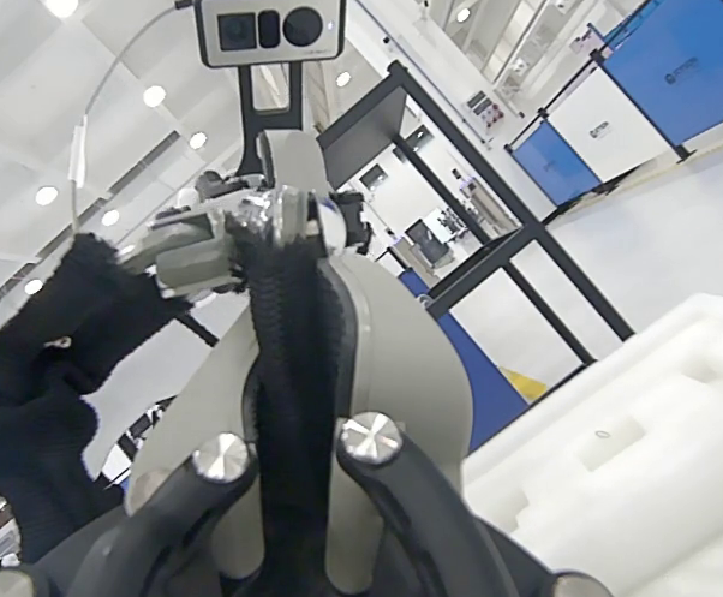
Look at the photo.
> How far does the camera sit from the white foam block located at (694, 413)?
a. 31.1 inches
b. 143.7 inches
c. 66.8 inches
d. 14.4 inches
d
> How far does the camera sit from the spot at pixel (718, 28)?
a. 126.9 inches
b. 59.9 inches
a
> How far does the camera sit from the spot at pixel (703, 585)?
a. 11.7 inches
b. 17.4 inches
a
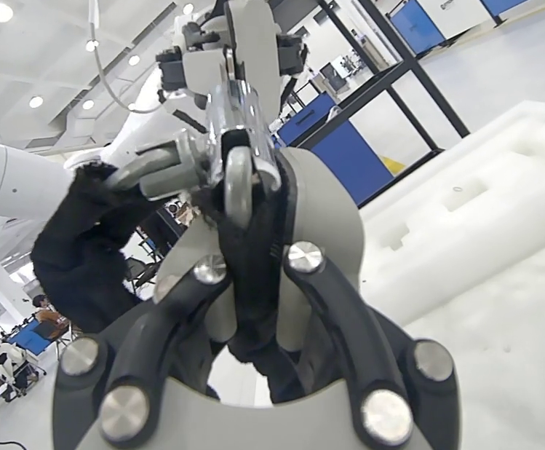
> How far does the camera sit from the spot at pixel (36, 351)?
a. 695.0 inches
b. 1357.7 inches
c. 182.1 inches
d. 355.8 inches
c
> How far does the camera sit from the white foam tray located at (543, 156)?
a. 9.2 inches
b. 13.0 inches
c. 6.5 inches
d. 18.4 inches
b
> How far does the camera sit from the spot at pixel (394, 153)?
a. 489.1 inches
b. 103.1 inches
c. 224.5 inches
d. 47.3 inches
b
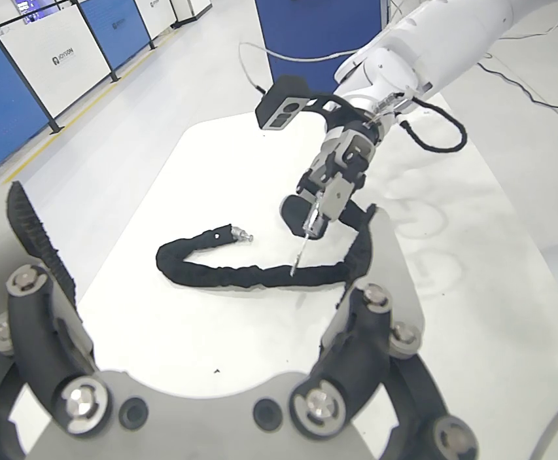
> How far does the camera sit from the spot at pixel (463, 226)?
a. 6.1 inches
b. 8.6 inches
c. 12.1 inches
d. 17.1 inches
d
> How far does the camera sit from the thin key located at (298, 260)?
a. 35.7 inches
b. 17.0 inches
b
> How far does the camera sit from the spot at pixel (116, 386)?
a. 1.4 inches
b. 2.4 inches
b
